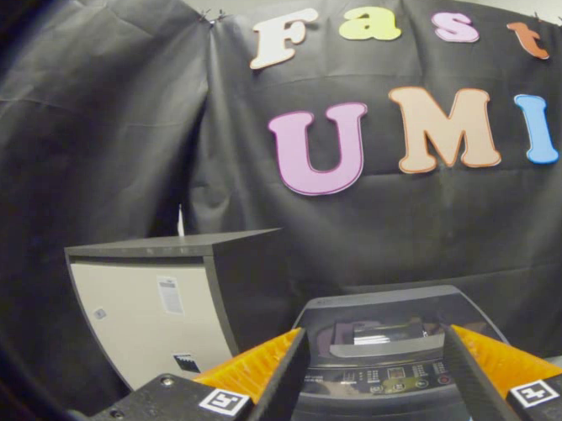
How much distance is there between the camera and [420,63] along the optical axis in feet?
2.16

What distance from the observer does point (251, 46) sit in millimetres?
854

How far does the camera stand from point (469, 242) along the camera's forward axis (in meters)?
0.61

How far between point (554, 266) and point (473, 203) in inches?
14.98

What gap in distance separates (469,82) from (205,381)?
3.081 feet

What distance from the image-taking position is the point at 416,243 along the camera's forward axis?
2.154 ft

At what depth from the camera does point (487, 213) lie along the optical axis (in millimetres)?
590

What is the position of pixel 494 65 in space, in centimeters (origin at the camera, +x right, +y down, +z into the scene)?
(63.0, -57.7, 58.2)

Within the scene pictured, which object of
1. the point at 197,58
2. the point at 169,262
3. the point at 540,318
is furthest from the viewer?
the point at 197,58

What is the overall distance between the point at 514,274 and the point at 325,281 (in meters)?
0.56

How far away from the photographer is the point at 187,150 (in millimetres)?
861

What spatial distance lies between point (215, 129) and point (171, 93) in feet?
0.76

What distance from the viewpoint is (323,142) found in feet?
2.44

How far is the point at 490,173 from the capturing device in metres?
0.59

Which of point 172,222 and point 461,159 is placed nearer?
point 461,159

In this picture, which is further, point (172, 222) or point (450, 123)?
point (172, 222)

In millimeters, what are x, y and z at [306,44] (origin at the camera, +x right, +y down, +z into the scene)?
(28, -638, 781)
